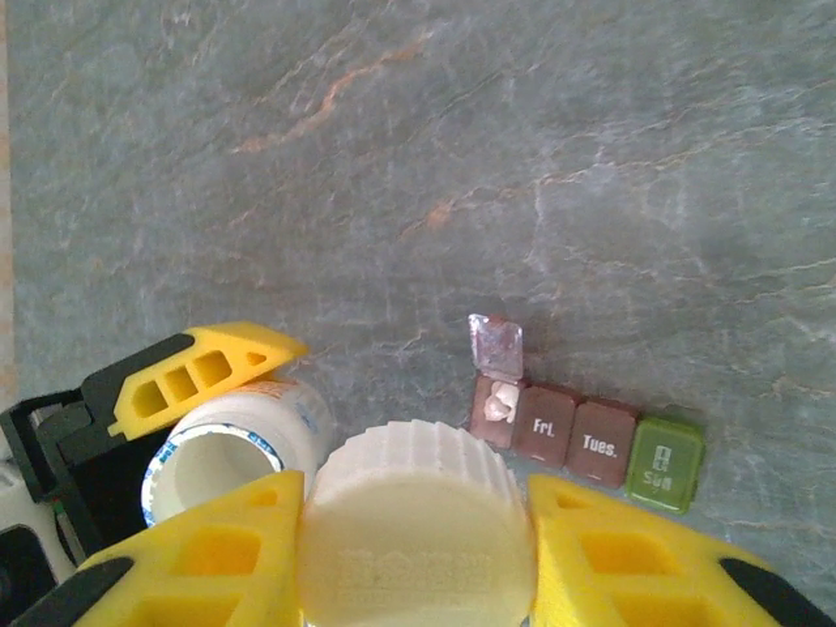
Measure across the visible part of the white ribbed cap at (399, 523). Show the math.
Physical size ≈ 3.4 cm
Opposite edges: (303, 523), (528, 523)
Size in the image = 528 − 303 = 225 px
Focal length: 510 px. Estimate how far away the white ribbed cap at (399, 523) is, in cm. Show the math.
Distance = focal length × physical size / size in the image = 510 × 3.4 / 225 = 7.7 cm
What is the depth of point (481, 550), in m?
0.078
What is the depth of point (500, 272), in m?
0.290
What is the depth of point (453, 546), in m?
0.078
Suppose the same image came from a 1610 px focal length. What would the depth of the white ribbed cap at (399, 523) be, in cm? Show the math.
Distance = focal length × physical size / size in the image = 1610 × 3.4 / 225 = 24.3 cm
